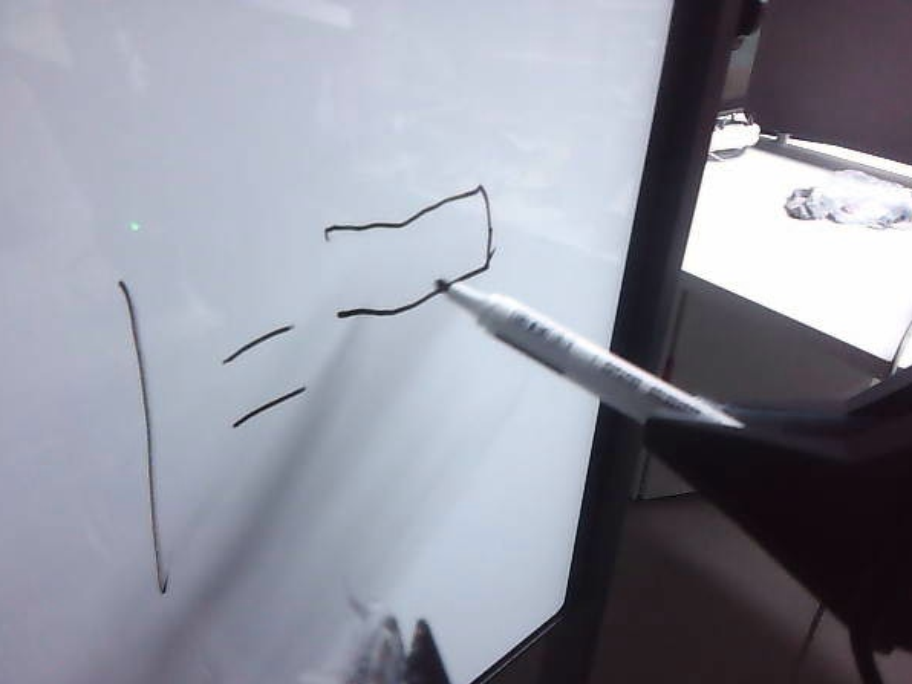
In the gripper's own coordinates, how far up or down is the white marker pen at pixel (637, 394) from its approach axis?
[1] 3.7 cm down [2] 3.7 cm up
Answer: 1
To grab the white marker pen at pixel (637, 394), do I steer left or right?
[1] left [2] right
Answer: 2
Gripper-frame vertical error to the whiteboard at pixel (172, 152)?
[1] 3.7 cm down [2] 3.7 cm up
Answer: 2
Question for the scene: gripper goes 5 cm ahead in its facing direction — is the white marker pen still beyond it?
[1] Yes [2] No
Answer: 1
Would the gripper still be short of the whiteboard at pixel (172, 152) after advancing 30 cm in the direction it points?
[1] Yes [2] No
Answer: 2
